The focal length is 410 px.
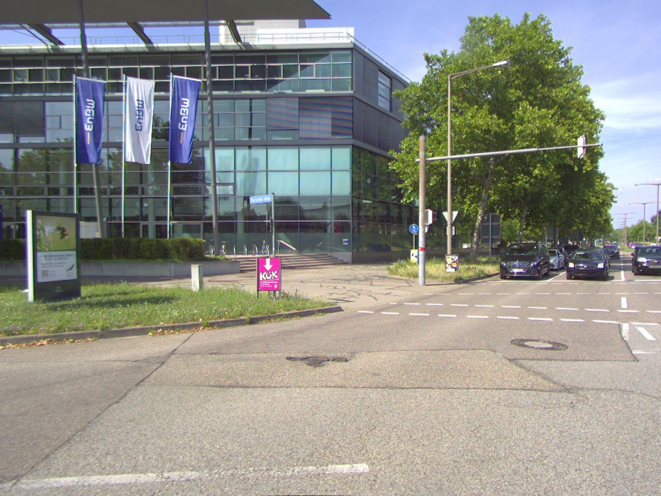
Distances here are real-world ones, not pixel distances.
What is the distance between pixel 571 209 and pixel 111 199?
5245cm

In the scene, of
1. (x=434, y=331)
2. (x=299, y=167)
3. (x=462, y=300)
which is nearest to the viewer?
(x=434, y=331)

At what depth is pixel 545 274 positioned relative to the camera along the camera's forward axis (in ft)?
72.2

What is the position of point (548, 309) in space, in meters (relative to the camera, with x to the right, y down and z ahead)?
(5.49, 1.50, 10.54)

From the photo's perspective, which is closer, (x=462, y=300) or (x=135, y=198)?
(x=462, y=300)

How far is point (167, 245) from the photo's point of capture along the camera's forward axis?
66.6 feet

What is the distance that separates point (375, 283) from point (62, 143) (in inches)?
1167

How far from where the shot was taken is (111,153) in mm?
33167

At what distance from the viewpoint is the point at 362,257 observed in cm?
3455

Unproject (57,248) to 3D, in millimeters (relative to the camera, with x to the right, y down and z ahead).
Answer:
(-7658, 18, 11014)

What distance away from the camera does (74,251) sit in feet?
37.7

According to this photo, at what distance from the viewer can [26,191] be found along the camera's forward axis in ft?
125

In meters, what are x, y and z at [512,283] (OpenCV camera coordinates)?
(7.67, 1.45, 17.61)

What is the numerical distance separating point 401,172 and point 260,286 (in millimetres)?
16783

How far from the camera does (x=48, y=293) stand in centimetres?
1076

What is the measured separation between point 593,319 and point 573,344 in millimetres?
2748

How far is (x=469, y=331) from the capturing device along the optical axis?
25.8ft

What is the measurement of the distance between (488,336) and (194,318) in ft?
19.4

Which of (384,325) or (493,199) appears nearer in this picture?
(384,325)

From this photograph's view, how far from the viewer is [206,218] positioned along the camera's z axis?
32.5m

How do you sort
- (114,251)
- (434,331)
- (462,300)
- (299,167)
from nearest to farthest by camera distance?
(434,331) → (462,300) → (114,251) → (299,167)

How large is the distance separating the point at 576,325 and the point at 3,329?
1099 cm

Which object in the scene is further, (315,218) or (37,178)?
(37,178)
